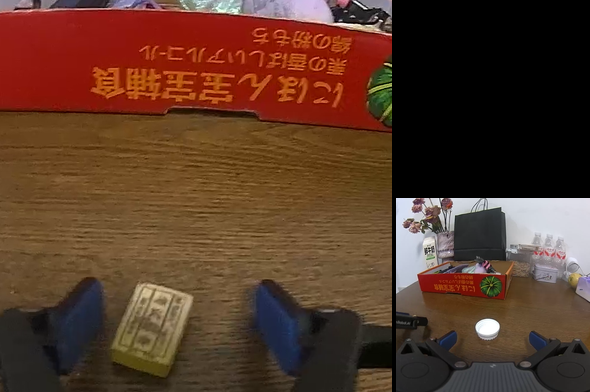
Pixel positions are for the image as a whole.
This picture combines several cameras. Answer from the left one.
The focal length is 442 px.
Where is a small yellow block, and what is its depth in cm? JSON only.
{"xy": [152, 330], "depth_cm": 14.7}
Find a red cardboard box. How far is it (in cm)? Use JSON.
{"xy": [213, 84], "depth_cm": 25.9}
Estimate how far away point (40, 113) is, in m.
0.278
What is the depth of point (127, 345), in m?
0.143
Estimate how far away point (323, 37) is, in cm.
23.4
